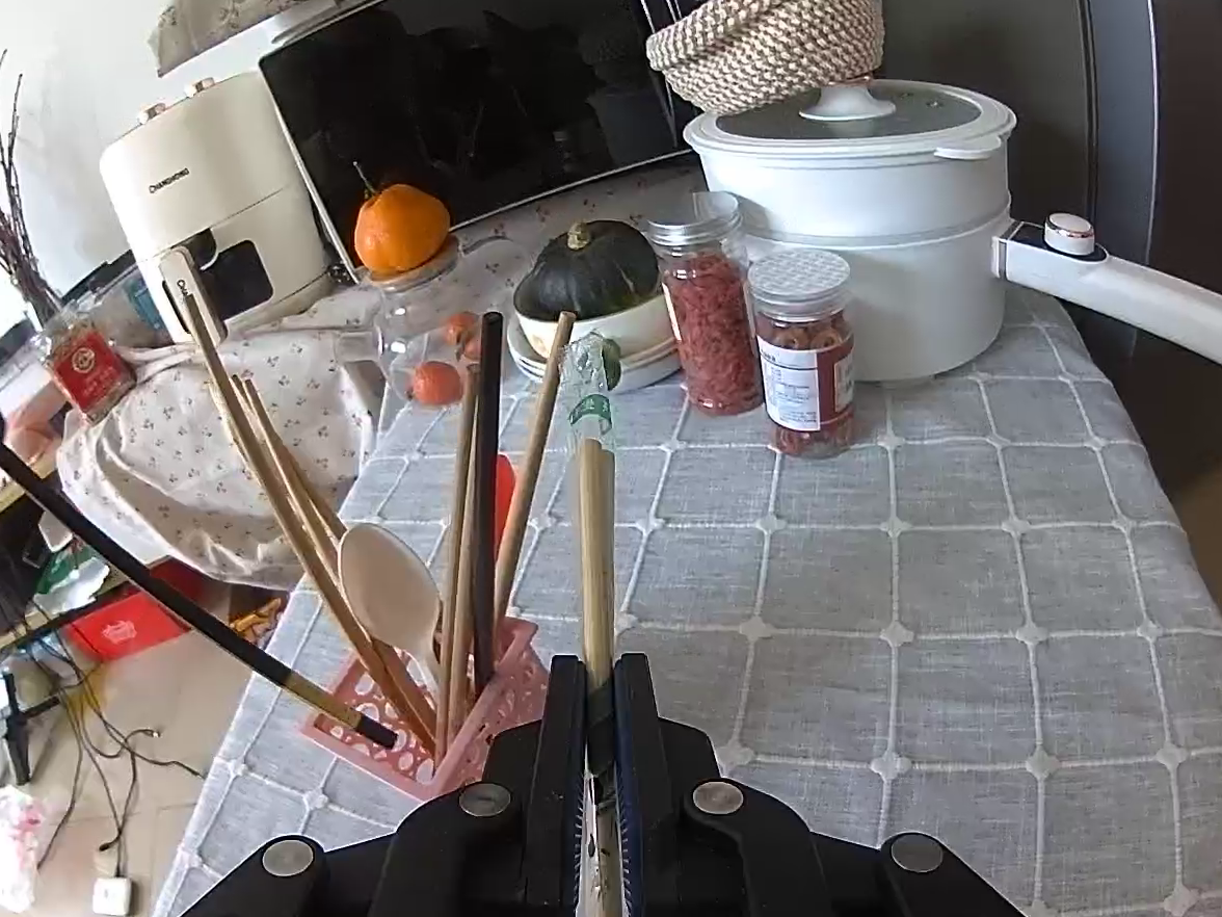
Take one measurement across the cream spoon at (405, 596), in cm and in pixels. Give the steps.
True size ≈ 3.3 cm
Edge pixels: (368, 631), (430, 573)
Apparent size = √((430 - 368)² + (631 - 573)²) = 85 px
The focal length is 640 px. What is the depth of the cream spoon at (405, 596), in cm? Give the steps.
Distance from the camera = focal length × true size / apparent size = 640 × 3.3 / 85 = 24.8 cm
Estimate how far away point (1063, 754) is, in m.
0.213
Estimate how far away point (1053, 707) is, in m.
0.230
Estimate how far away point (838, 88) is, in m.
0.334
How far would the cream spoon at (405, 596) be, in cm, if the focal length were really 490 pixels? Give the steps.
Distance from the camera = focal length × true size / apparent size = 490 × 3.3 / 85 = 19.0 cm
